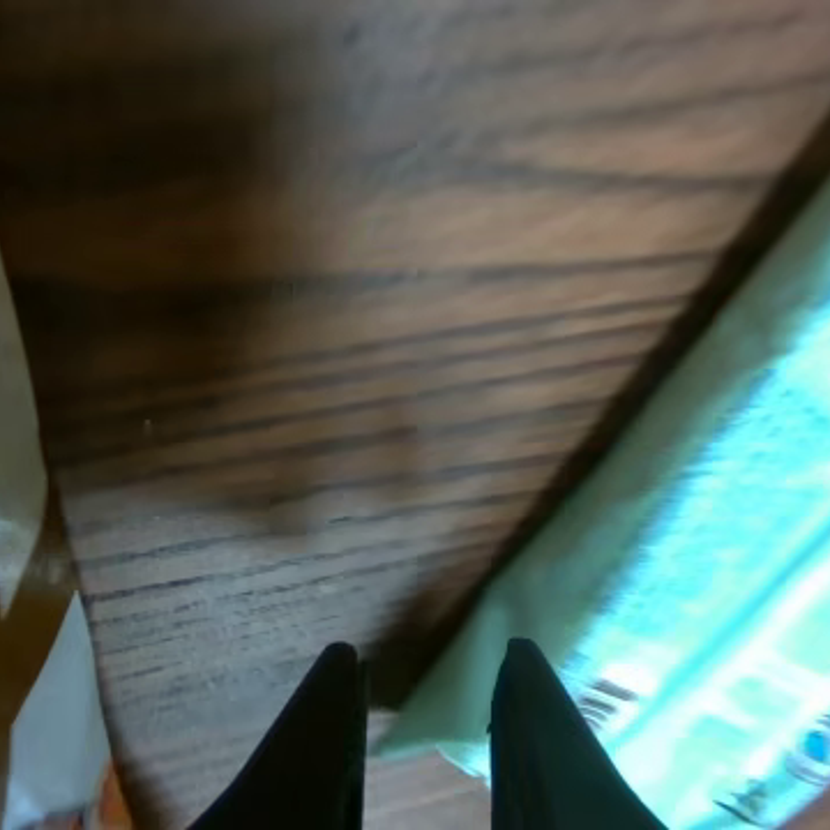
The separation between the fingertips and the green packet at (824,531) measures 0.070 m.
